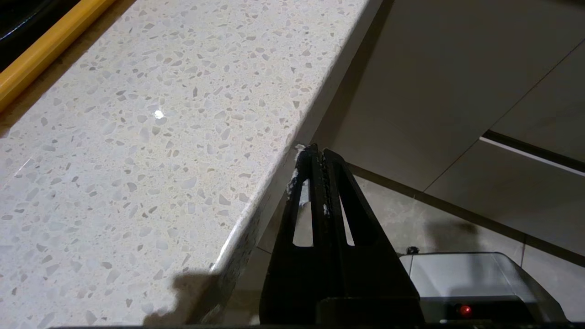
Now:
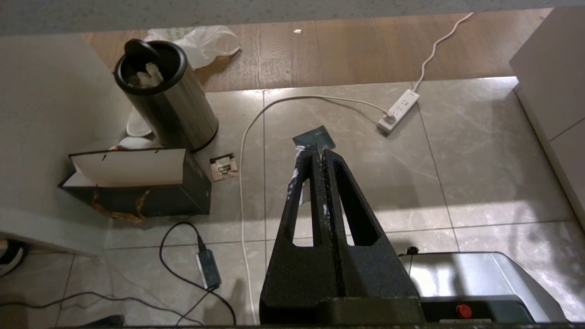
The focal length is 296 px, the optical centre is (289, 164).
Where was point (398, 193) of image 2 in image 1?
[376, 195]
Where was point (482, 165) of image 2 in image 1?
hidden
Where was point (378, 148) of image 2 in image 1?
hidden
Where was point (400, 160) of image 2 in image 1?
hidden
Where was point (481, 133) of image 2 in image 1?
hidden
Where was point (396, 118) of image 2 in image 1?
hidden
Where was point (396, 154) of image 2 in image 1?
hidden
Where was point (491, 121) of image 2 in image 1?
hidden
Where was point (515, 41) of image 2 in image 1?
hidden
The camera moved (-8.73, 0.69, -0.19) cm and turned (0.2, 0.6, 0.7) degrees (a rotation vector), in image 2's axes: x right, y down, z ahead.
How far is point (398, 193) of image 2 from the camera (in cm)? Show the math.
Same point in image 1: (376, 195)
Lens distortion: small
With the camera's turn undone = (376, 195) rotated by (-0.2, -0.6, -0.7) degrees = (373, 195)
Shift in x = 373 - 398 = -25 px
Pixels from centre = 373 - 289 = 84 px
Depth = (focal length * move right - pixels from centre * move ahead) / shift = (296 * (-8.73) - 84 * (-0.19)) / (-25) = (-2584.08 - (-15.96)) / (-25) = -2568.12 / (-25) = 102.7 cm
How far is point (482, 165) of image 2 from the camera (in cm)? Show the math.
Same point in image 1: hidden, so can't triangulate
Estimated depth ~ 104.8 cm
